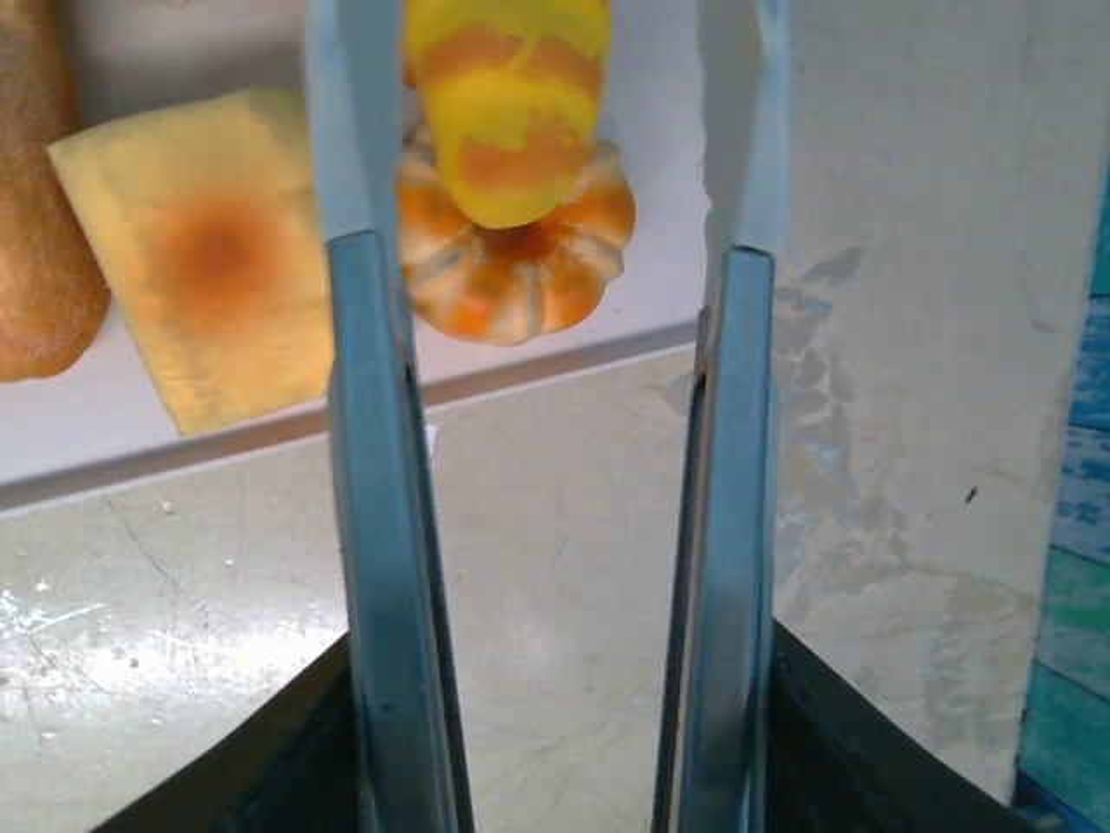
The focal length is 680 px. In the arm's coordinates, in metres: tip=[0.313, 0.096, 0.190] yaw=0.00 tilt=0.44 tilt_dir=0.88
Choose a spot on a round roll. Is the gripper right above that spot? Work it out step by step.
Round roll: at (512, 254)
Going straight down, the gripper lands at: (435, 430)
Offset right in the picture ≈ 0.023 m
Offset up in the picture ≈ 0.065 m
Picture right, in the arm's axes = (cos(yaw), sin(yaw)) = (cos(0.00), sin(0.00)) = (1.000, 0.000)
Picture up, in the arm's axes = (-sin(yaw), cos(yaw)) = (0.000, 1.000)
Move = offset right * picture right + offset up * picture up = 0.023 * (1.000, 0.000) + 0.065 * (0.000, 1.000) = (0.023, 0.065) m
Target = tip + move = (0.313, 0.096) + (0.023, 0.065) = (0.336, 0.161) m
Distance to move = sqrt(0.023^2 + 0.065^2) = 0.069 m
Lined up (within 0.02 m)? 0.069 >= 0.02, so no
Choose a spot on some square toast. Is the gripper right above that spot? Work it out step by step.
Square toast: at (208, 254)
Going straight down, the gripper lands at: (435, 430)
Offset right in the picture ≈ -0.068 m
Offset up in the picture ≈ 0.064 m
Picture right, in the arm's axes = (cos(yaw), sin(yaw)) = (cos(0.00), sin(0.00)) = (1.000, 0.000)
Picture up, in the arm's axes = (-sin(yaw), cos(yaw)) = (0.000, 1.000)
Move = offset right * picture right + offset up * picture up = -0.068 * (1.000, 0.000) + 0.064 * (0.000, 1.000) = (-0.068, 0.064) m
Target = tip + move = (0.313, 0.096) + (-0.068, 0.064) = (0.245, 0.160) m
Distance to move = sqrt((-0.068)^2 + 0.064^2) = 0.093 m
Lined up (within 0.02 m)? 0.093 >= 0.02, so no
